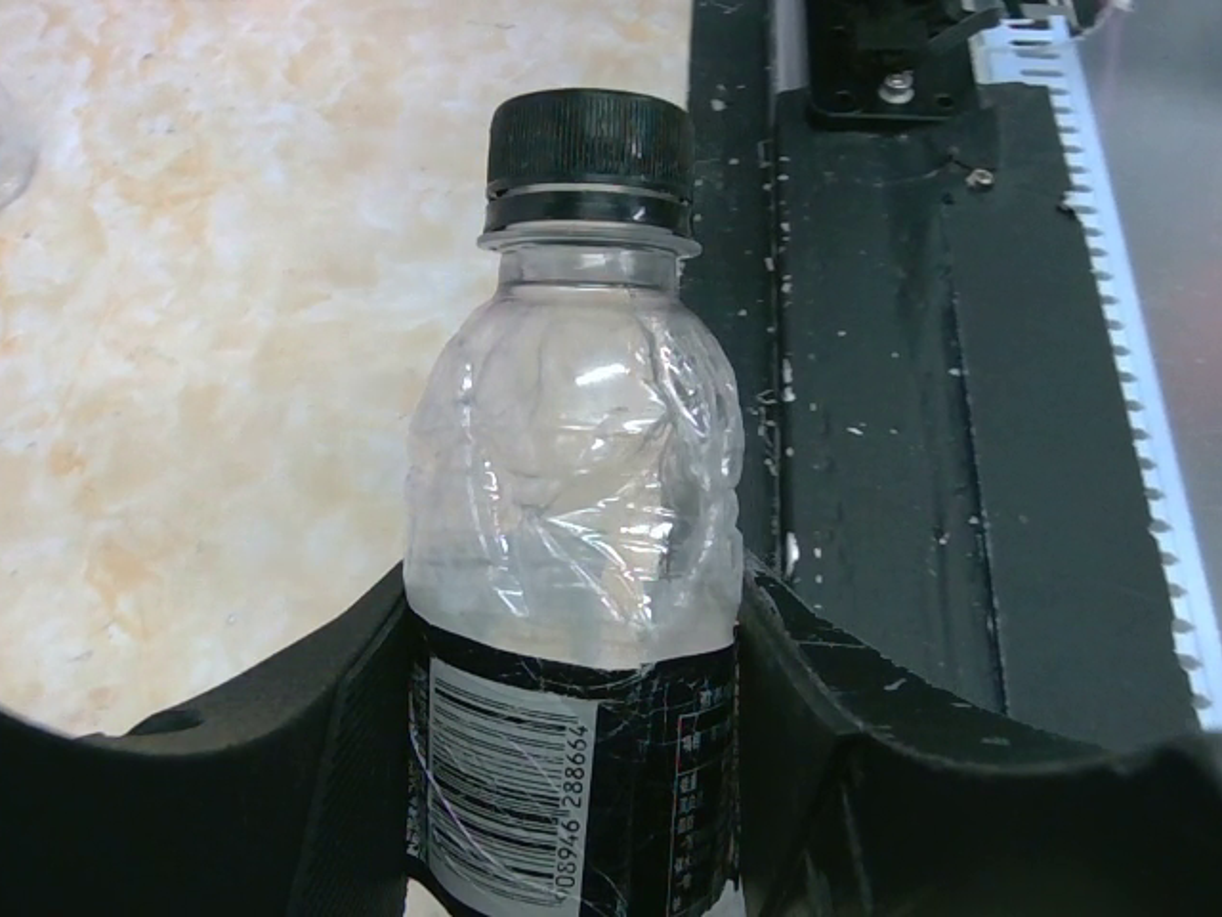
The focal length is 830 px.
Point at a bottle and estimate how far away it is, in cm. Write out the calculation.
Location: (575, 428)
Edges: (409, 503), (736, 503)
Span in the image = 736 - 409 = 327 px
Actual span ≈ 4.4 cm
Depth = focal length · actual span / span in the image = 830 · 4.4 / 327 = 11.2 cm
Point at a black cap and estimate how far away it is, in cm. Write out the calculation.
Location: (569, 134)
Edges: (489, 158), (691, 162)
Span in the image = √((691 - 489)² + (162 - 158)²) = 202 px
Actual span ≈ 2.8 cm
Depth = focal length · actual span / span in the image = 830 · 2.8 / 202 = 11.5 cm
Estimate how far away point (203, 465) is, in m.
0.283
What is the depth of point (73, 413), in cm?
29.3
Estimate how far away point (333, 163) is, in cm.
34.3
